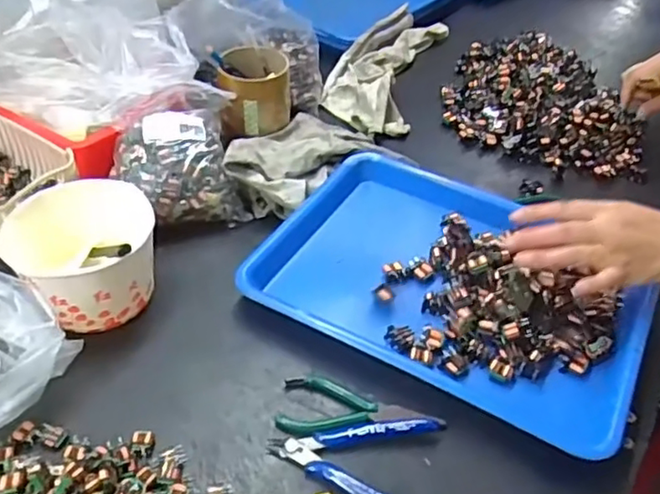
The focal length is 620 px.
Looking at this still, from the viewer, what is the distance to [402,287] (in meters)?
0.576

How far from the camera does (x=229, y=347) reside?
0.533 m

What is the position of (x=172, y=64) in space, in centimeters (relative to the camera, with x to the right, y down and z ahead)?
(-16.0, -18.6, 63.6)

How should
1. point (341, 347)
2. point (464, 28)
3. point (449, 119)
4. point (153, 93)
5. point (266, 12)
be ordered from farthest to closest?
point (464, 28)
point (449, 119)
point (266, 12)
point (153, 93)
point (341, 347)

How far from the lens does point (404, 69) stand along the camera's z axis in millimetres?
860

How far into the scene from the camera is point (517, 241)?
0.518m

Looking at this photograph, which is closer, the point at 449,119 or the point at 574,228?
the point at 574,228

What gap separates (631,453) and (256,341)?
30.5cm

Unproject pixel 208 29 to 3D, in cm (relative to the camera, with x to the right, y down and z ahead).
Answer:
(-15.1, -27.0, 77.4)

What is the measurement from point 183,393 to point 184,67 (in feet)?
1.090

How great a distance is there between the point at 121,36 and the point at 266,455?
445 millimetres

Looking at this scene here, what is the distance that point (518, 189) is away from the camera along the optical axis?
0.684 m

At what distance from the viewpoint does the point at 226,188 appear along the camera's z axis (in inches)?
24.86

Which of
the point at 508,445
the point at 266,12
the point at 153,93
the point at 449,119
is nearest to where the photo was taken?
the point at 508,445

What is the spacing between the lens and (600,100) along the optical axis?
753 millimetres

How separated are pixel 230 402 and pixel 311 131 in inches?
14.47

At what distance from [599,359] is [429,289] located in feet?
0.503

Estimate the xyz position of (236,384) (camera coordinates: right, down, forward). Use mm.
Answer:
(-75, 110, 504)

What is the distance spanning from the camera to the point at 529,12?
3.454 ft

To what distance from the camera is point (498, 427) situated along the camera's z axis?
0.465 meters

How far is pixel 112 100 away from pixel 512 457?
49.1 cm

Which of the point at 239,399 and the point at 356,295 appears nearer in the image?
the point at 239,399
